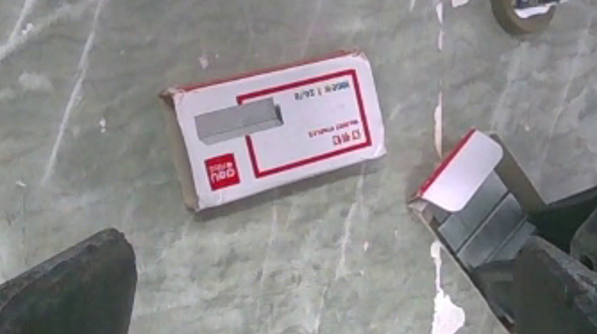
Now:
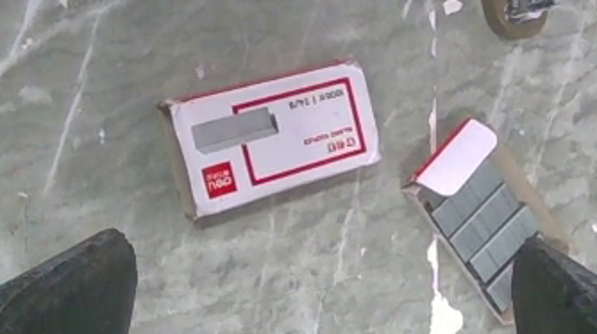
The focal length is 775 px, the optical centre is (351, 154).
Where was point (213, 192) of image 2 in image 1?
[216, 183]
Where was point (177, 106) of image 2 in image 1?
[180, 95]
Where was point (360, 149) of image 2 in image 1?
[365, 142]
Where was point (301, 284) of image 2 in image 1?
[302, 279]
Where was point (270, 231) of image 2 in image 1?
[272, 224]
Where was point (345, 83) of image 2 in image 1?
[352, 74]
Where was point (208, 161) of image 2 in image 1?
[211, 152]
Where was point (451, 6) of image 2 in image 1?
out of view
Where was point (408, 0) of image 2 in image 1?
out of view
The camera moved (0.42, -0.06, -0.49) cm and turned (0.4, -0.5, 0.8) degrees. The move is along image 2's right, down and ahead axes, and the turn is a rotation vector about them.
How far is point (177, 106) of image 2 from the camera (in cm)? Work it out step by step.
Same point in image 1: (180, 95)
Lens distortion: small
With the camera's turn undone = (180, 95) rotated by (-0.4, 0.5, -0.8) degrees = (186, 103)
Shift in x = 186 − 177 = 9 px, too small to triangulate
Estimated depth ≈ 24.0 cm
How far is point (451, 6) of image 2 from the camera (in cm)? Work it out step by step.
Same point in image 1: out of view, so can't triangulate
Estimated depth ≈ 30.4 cm
